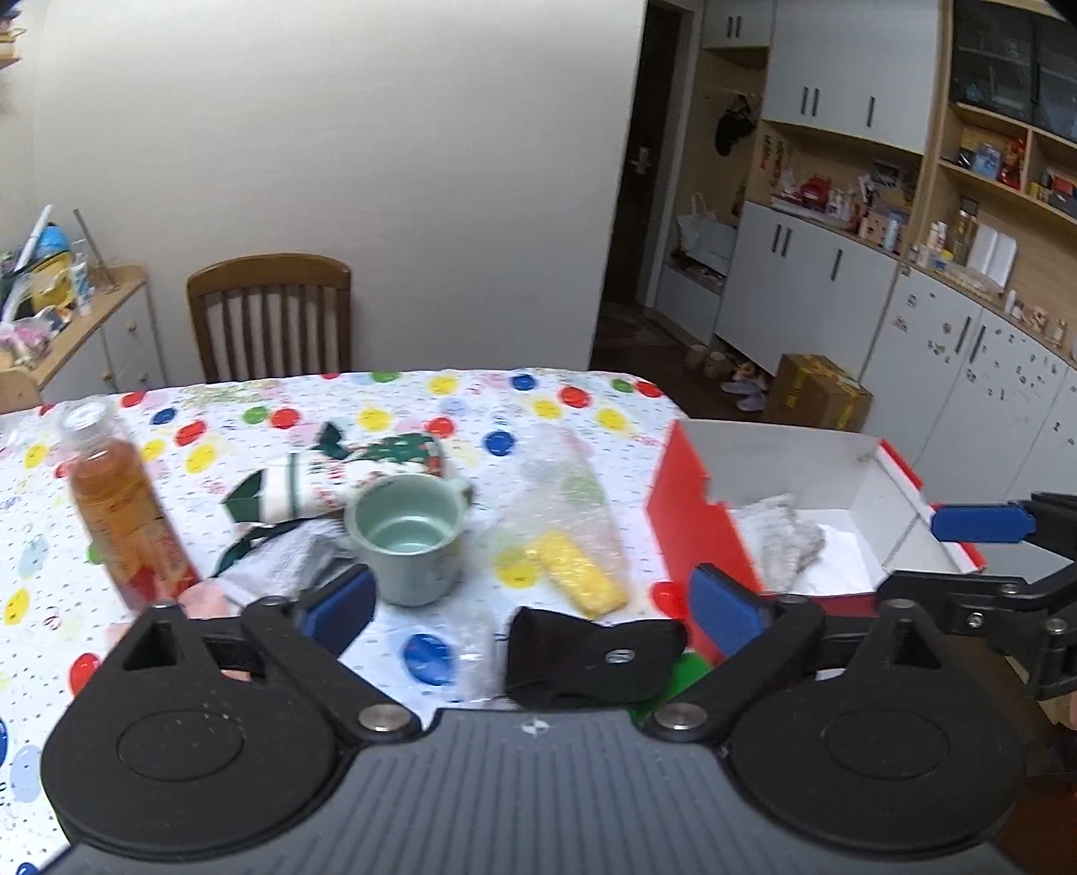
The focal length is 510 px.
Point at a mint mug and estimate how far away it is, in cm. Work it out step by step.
Location: (405, 521)
Endpoints: (348, 531), (461, 545)
Apparent size = sqrt((461 - 348)^2 + (545 - 531)^2) = 114 px
Actual size ≈ 8.2 cm
Distance from the camera = focal length * actual size / apparent size = 510 * 8.2 / 114 = 36.7 cm
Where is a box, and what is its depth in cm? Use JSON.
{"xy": [813, 393], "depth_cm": 174.3}
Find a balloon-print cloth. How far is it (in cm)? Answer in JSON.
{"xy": [200, 439], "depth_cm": 50.4}
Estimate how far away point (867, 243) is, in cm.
165.2
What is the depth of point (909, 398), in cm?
156.5
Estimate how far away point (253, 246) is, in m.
1.04
